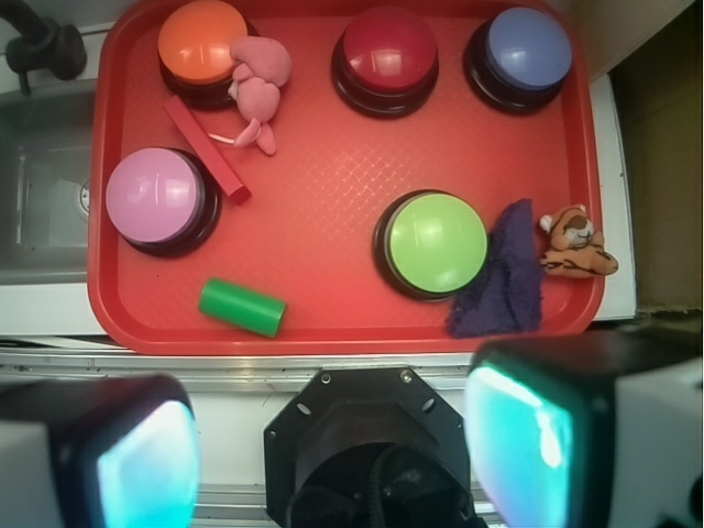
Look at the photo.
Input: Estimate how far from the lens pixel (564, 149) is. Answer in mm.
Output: 298
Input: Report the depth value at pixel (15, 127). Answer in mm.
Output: 294
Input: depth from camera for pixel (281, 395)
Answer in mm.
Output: 280
